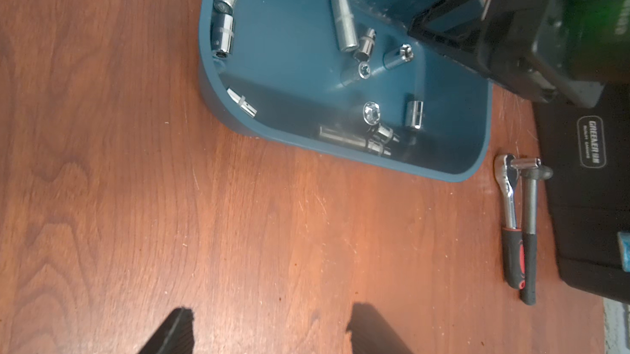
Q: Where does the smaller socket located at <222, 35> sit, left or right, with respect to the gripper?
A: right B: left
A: B: left
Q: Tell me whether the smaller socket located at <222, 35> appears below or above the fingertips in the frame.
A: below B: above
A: B: above
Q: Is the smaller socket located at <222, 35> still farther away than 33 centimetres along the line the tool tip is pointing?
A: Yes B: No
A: B: No
